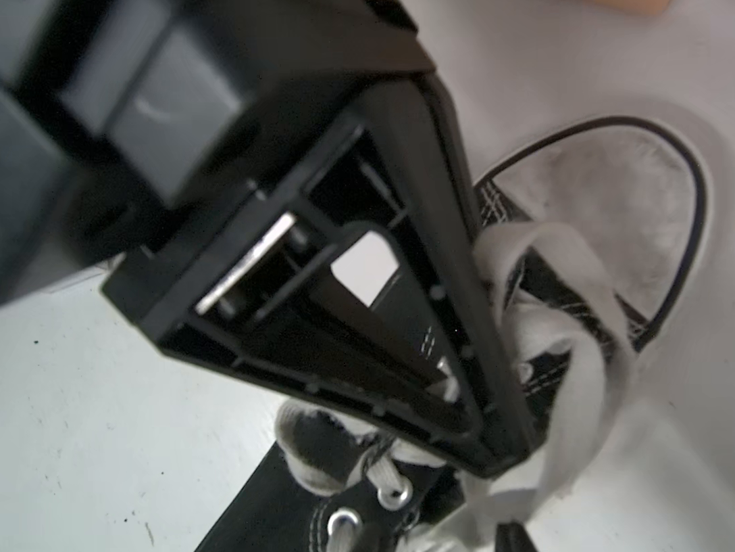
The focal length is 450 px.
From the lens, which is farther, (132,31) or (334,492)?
(334,492)

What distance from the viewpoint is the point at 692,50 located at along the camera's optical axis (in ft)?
0.550

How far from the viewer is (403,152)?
0.070 metres

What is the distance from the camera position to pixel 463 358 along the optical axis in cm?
8.7

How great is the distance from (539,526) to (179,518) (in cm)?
16.4

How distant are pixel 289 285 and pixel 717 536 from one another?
0.159m

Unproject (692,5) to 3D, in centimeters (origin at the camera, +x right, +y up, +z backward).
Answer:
(13.4, 10.3, -17.2)

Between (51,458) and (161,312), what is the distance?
0.238 m

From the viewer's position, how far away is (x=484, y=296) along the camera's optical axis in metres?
0.085

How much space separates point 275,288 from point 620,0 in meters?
0.181

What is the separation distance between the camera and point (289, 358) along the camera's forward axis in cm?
9.4

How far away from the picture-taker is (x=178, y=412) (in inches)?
9.34

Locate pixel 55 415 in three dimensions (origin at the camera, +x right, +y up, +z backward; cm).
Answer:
(-16.5, -7.1, -27.1)

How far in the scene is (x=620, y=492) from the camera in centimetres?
14.8

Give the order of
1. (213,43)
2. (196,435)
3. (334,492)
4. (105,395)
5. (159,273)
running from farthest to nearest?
(105,395) > (196,435) > (334,492) > (159,273) > (213,43)

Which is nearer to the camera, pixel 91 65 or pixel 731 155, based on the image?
pixel 91 65

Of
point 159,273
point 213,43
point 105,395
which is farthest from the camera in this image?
point 105,395

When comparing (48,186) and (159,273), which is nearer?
(48,186)

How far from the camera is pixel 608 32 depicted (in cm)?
18.4

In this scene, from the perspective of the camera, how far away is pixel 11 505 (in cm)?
27.0

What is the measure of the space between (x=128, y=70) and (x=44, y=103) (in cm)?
1.2

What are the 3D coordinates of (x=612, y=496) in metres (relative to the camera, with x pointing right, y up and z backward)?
(0.088, -0.073, -0.149)

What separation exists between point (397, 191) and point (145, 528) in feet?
0.748
